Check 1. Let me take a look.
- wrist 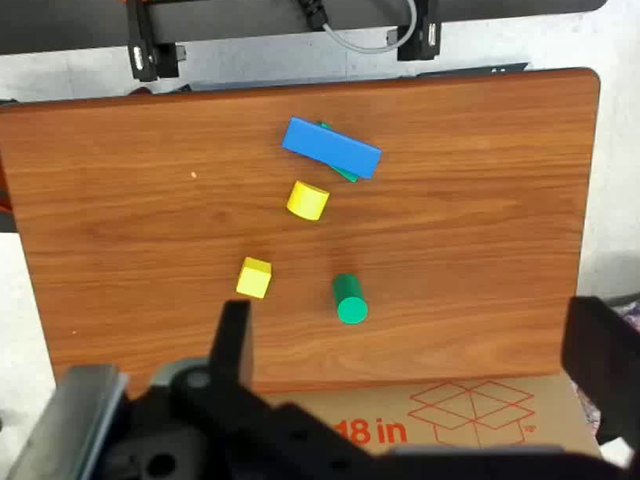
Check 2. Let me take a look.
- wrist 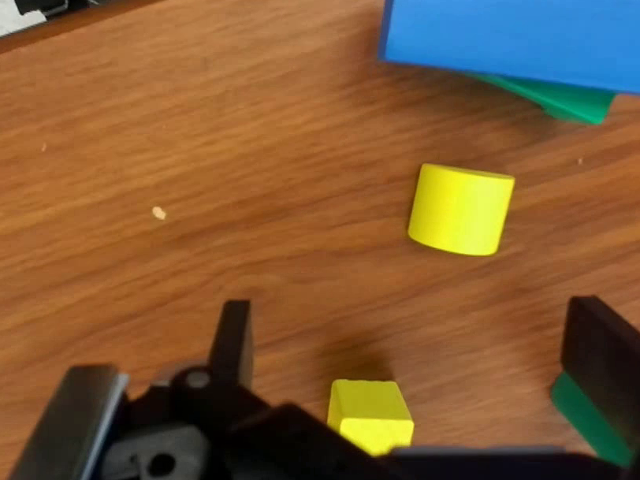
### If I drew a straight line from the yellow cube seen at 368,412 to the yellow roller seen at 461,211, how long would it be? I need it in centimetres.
approx. 8.2 centimetres

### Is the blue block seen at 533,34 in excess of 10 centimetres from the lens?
yes

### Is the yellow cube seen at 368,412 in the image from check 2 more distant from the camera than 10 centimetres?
yes

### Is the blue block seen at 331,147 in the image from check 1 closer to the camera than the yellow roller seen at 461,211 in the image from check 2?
no

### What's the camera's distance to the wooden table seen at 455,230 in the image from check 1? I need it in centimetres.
approx. 60.3 centimetres

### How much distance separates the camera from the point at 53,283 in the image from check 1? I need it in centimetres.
approx. 61.6 centimetres

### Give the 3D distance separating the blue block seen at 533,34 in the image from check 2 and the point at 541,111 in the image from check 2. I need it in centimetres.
approx. 6.2 centimetres

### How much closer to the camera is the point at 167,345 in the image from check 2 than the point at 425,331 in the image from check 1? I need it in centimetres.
40.6 centimetres

